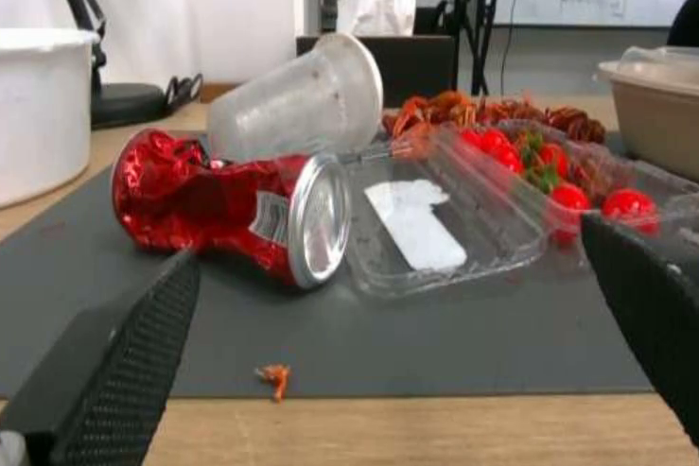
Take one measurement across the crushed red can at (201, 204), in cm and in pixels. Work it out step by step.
True span ≈ 13.9 cm
Opposite edges: (112, 192), (348, 225)
Apparent span = √((348 - 112)² + (225 - 192)²) = 238 px
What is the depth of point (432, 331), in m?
0.21
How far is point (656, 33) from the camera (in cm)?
251.9
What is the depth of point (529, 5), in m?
2.39
